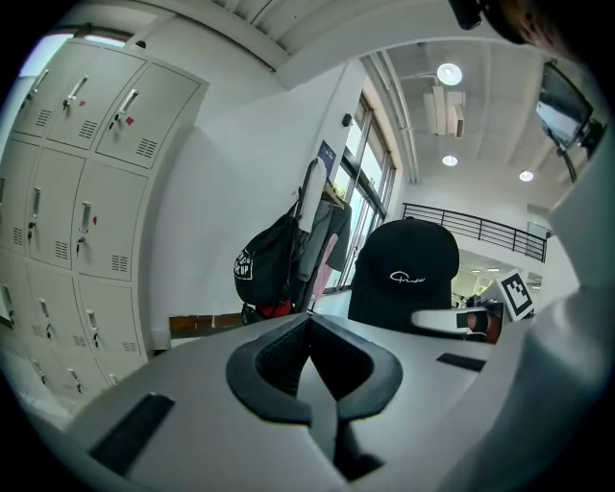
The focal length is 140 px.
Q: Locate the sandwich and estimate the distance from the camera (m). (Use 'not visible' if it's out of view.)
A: not visible
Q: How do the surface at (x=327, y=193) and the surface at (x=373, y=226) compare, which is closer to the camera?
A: That would be the surface at (x=327, y=193).
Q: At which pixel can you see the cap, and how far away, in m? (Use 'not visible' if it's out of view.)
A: (x=408, y=274), 0.2 m
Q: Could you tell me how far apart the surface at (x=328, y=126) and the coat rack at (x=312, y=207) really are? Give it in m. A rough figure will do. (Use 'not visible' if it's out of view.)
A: They're about 1.3 m apart.
